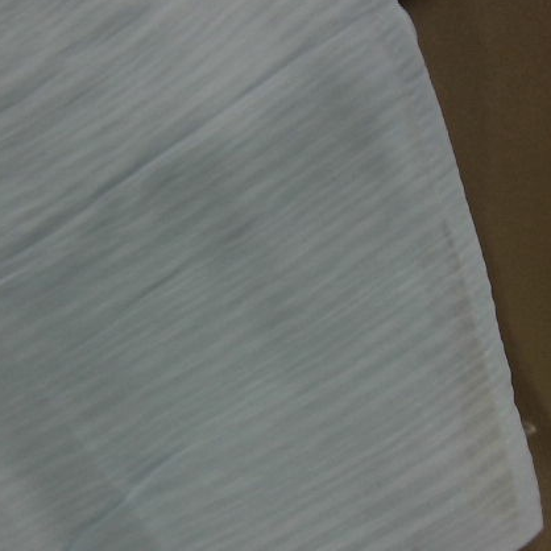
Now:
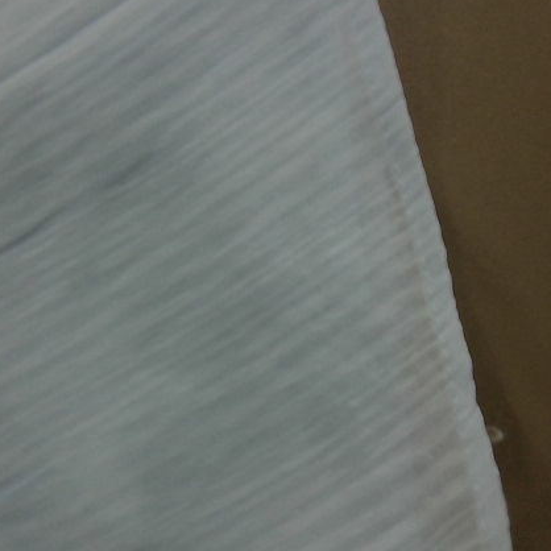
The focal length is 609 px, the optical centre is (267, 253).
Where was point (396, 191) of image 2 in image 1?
[450, 240]
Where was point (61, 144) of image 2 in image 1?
[191, 208]
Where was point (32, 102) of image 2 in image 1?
[168, 176]
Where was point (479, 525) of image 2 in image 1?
[517, 498]
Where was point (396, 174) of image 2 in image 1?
[449, 227]
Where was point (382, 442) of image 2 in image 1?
[441, 434]
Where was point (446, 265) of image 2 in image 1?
[490, 297]
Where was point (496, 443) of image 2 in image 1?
[530, 435]
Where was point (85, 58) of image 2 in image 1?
[207, 142]
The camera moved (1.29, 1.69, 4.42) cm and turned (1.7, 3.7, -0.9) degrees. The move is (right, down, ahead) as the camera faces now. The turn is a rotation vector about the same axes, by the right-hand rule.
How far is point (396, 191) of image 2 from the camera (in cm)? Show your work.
Same point in image 1: (450, 240)
Lens distortion: small
Corrected for the turn = (450, 240) rotated by (-1.7, -3.7, 0.9) degrees = (408, 261)
Disparity in y = 261 − 191 = 70 px
Pixels from centre = 261 − 253 = 8 px
Depth = (focal length × move down − pixels from centre × move ahead) / disparity = (609 × 1.69 − 8 × 4.42) / 70 = (1029.21 − 35.36) / 70 = 993.85 / 70 = 14.2 cm
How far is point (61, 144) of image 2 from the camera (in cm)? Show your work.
Same point in image 1: (191, 208)
Lens distortion: small
Corrected for the turn = (191, 208) rotated by (-1.7, -3.7, 0.9) degrees = (151, 224)
Disparity in x = 151 − 61 = 90 px
Pixels from centre = 151 − 267 = -116 px
Depth = (focal length × move right − pixels from centre × move ahead) / disparity = (609 × 1.29 − (-116) × 4.42) / 90 = (785.61 − (-512.72)) / 90 = 1298.33 / 90 = 14.4 cm
